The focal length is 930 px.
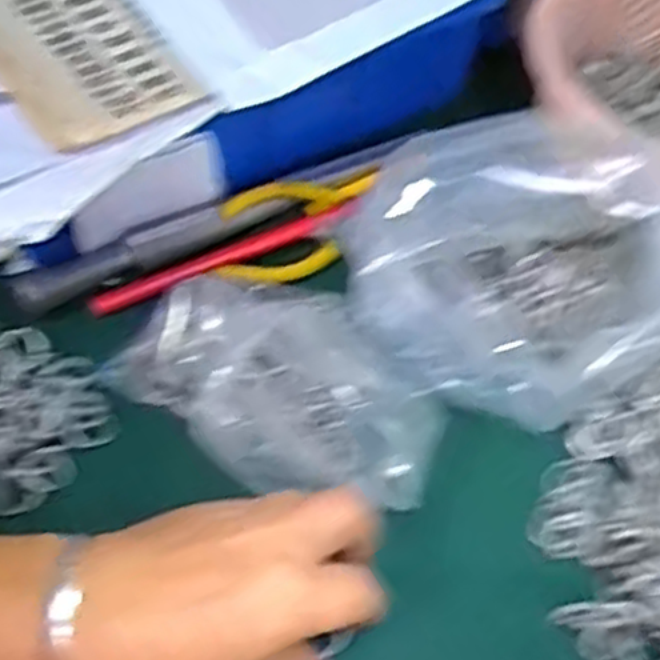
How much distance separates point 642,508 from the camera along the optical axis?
16.51 inches

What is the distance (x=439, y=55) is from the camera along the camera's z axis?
49.4 centimetres

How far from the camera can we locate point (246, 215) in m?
0.492

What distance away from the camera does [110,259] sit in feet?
1.556

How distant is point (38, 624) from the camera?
1.013 feet

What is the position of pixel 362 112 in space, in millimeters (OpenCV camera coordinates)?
(17, -116, 496)

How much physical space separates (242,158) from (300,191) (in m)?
0.052

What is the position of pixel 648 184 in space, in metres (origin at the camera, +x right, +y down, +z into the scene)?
(0.137, -0.062, 0.395)

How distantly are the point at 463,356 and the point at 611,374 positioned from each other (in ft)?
0.224

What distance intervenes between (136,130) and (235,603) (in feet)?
0.695

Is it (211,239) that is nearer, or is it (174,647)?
(174,647)

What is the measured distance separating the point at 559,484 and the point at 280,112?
0.219 metres

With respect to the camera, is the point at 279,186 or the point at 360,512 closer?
the point at 360,512

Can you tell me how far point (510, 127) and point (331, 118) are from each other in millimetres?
106

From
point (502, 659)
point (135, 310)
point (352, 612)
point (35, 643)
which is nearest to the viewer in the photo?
point (35, 643)

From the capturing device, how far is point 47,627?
1.011ft

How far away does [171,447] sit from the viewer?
42.8 centimetres

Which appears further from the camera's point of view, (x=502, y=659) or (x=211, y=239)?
(x=211, y=239)

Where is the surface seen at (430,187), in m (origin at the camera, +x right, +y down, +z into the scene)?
(0.045, -0.064, 0.414)

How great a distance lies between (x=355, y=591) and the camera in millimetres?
347

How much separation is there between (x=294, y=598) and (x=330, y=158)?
10.66 inches

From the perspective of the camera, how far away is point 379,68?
464mm

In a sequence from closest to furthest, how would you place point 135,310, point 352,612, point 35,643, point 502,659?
point 35,643
point 352,612
point 502,659
point 135,310
